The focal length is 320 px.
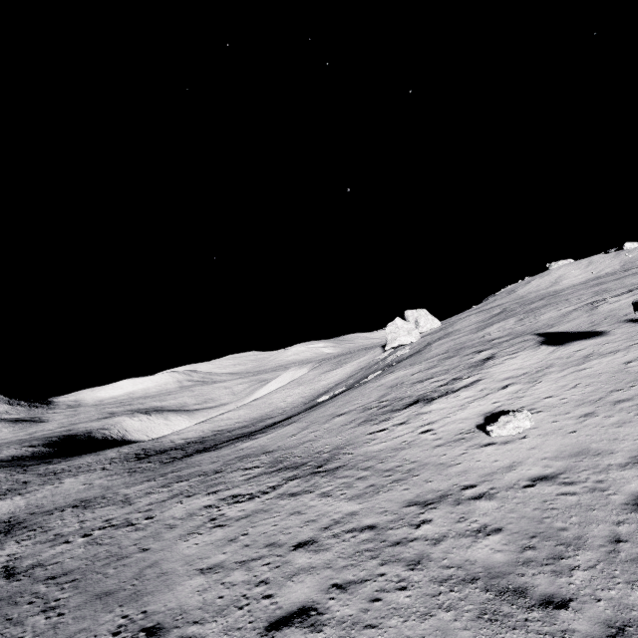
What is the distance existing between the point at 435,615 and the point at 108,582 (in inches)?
525

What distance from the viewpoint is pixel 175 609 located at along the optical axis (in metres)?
10.2

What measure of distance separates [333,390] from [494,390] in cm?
3767

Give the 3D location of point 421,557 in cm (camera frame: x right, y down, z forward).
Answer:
(287, 670, 895)

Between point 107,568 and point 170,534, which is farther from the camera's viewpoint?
point 170,534

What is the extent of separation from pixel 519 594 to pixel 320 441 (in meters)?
16.4

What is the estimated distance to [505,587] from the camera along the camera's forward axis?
7.24 metres

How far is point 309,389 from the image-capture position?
225 ft

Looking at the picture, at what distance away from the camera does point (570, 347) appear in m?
20.8

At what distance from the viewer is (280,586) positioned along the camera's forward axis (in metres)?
9.66

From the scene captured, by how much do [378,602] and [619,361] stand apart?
16781 mm

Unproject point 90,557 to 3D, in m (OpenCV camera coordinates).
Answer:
(-11.44, 11.93, 15.95)

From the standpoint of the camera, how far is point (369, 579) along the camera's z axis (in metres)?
8.79

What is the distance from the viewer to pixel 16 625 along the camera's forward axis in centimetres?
1184

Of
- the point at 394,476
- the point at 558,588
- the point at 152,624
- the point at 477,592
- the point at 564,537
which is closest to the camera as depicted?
the point at 558,588

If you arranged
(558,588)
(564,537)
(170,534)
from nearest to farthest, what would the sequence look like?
(558,588)
(564,537)
(170,534)

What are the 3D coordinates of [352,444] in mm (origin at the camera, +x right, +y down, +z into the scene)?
(2053, 7691, 19609)

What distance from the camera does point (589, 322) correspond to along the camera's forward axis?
2467 cm

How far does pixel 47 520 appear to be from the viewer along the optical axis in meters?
25.1

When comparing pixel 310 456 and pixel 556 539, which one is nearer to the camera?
pixel 556 539

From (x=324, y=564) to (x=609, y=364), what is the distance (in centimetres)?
1687

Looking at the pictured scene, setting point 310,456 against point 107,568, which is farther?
point 310,456

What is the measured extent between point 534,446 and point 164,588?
1468cm
